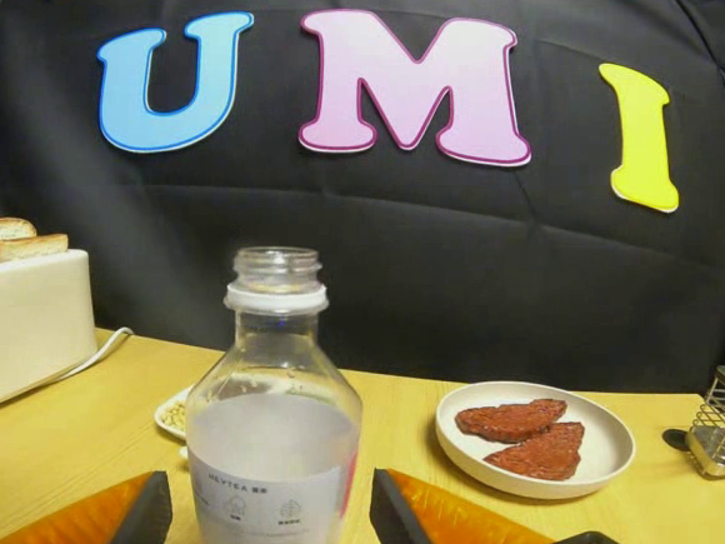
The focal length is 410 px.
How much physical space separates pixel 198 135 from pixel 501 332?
1.882ft

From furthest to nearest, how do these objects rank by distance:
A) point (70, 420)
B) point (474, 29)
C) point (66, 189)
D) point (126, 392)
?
point (66, 189) > point (474, 29) > point (126, 392) > point (70, 420)

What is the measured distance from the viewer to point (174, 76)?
565 mm

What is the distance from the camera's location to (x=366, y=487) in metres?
0.226

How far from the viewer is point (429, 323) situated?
586 mm

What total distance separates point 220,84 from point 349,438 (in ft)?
2.100

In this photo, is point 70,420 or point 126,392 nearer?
point 70,420

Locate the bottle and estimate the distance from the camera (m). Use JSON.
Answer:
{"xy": [275, 433], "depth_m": 0.100}

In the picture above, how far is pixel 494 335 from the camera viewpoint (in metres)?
0.580

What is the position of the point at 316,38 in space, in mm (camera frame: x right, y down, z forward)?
(-48, -420, 540)

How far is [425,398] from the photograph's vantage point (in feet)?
1.233

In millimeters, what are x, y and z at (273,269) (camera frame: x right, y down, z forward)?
(-25, -1, 111)

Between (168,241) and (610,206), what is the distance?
699 millimetres

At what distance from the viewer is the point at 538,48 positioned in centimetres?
51.5

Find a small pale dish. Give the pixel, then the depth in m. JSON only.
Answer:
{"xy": [171, 414], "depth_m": 0.294}

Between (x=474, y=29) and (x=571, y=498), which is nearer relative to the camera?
(x=571, y=498)

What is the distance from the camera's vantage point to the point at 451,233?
56.6 centimetres

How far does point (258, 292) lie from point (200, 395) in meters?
0.039

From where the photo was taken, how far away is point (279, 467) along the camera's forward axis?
0.097 m
